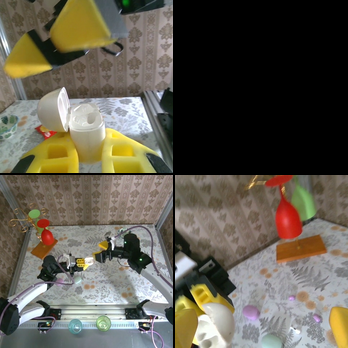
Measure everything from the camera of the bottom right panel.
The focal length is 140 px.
Measure the sideways offset of the lilac case @ (250, 312) from the jaws. Measure in mm. Answer in a sentence. Answer: Seen from the wrist camera, the lilac case @ (250, 312) is offset from the fingertips by 35 mm to the left.
Sideways and up-down adjustment to point the claw at the mint case @ (271, 342)? Measure in mm. Answer in a sentence. Answer: Along its own axes, the gripper should go toward the mint case @ (271, 342) by 27 mm to the right and 280 mm down.
What is the depth gap between the gripper fingertips and the mint case @ (271, 342), along the approach direction only? Measure in mm. Answer in a sentence. Answer: The along-axis distance from the fingertips to the mint case @ (271, 342) works out to 176 mm.
I need the approach-axis distance from the fingertips to the lilac case @ (250, 312). Measure in mm. Answer in a sentence. Answer: For the fingertips to be even with the lilac case @ (250, 312), the arm must advance 280 mm.
